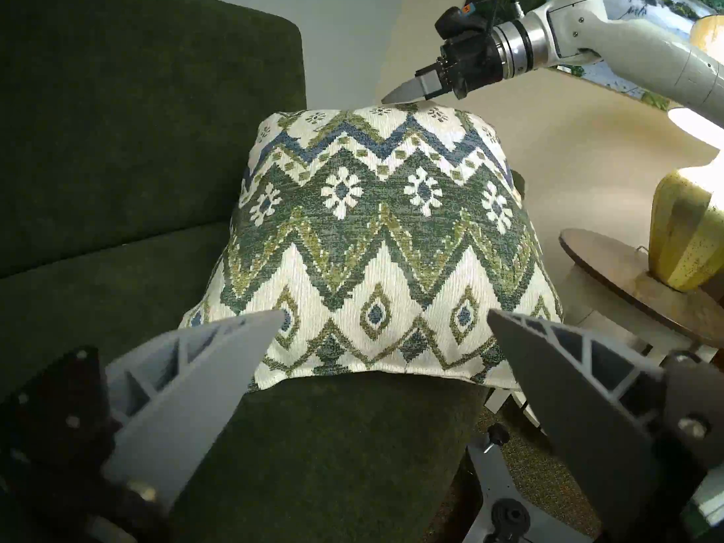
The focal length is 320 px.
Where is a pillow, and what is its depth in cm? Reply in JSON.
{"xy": [374, 241], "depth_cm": 29.7}
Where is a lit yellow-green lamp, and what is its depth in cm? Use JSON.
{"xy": [700, 237], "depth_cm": 70.3}
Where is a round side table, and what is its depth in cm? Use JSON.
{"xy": [649, 296], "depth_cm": 70.3}
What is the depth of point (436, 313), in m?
0.296
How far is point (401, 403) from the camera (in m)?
0.358
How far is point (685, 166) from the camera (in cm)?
109.7
